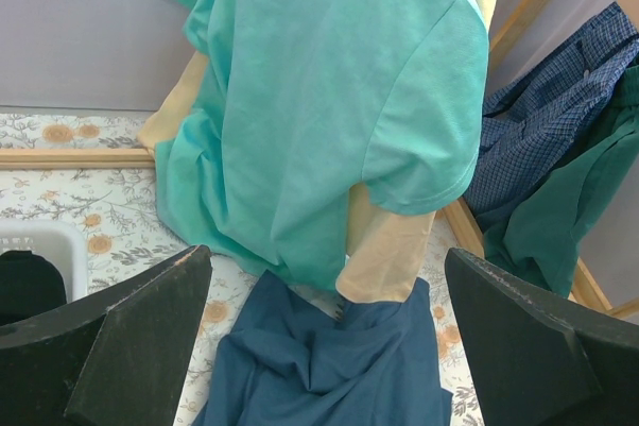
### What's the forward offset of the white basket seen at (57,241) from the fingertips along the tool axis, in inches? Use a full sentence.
The along-axis distance from the fingertips to the white basket seen at (57,241) works out to 6.5 inches.

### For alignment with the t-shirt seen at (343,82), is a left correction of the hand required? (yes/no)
No

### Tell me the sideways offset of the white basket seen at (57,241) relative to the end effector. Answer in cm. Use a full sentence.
Lining my fingers up with the white basket seen at (57,241) takes a sideways move of 28.7 centimetres left.

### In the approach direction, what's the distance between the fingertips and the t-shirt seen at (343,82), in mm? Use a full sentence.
In the pointing direction, the distance still to close between the jaws and the t-shirt seen at (343,82) is 225 millimetres.

